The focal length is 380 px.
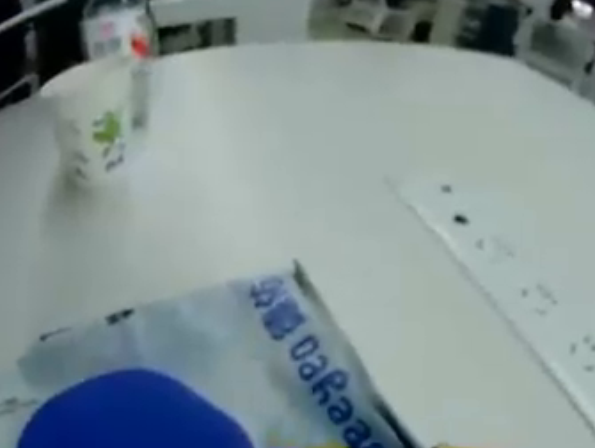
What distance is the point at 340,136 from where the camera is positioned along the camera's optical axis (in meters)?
0.307

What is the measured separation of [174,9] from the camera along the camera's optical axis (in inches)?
62.43

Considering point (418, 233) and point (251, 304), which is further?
point (418, 233)

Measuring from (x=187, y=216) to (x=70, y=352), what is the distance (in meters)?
0.109

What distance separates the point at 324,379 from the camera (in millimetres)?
125

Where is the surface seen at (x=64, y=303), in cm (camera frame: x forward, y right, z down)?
(17.1, -12.8, 3.5)

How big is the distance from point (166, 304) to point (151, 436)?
0.056 metres

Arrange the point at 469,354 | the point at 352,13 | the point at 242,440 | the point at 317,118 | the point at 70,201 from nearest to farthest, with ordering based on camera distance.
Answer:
1. the point at 242,440
2. the point at 469,354
3. the point at 70,201
4. the point at 317,118
5. the point at 352,13

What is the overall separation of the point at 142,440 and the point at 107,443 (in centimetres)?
1.5

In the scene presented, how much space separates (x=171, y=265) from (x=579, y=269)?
0.245 metres

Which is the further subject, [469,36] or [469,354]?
[469,36]

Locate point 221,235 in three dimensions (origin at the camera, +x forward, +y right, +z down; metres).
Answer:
(0.209, -0.043, 0.006)

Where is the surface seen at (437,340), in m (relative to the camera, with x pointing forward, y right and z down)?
(0.154, 0.062, 0.052)

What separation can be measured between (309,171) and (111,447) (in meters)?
0.206

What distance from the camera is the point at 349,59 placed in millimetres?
520

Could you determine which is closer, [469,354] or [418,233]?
[469,354]

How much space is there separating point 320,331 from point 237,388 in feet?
0.126

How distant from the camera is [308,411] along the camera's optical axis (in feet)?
0.392

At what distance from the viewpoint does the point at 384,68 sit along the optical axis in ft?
1.619

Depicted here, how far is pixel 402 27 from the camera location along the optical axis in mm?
2894

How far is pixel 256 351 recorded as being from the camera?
13.7 cm

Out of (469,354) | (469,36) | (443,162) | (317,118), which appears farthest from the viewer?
(469,36)

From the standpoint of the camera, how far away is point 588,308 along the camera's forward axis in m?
0.164
